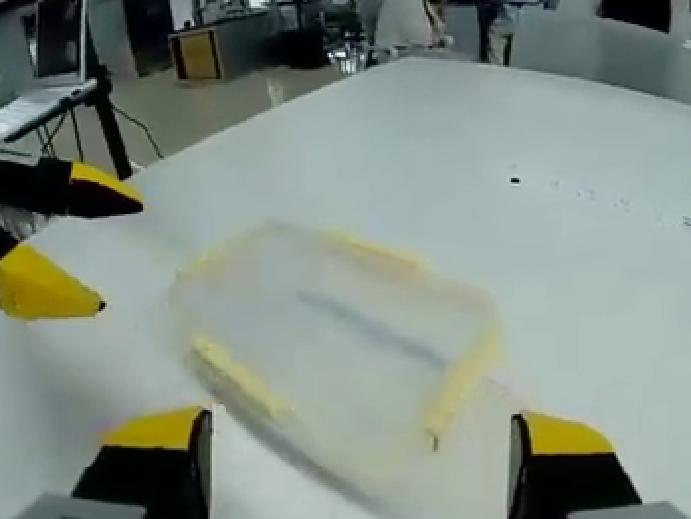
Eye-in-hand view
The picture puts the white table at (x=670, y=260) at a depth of 297 millimetres.
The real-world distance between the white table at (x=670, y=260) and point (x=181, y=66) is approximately 5219 millimetres.
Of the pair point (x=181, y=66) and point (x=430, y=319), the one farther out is point (x=181, y=66).
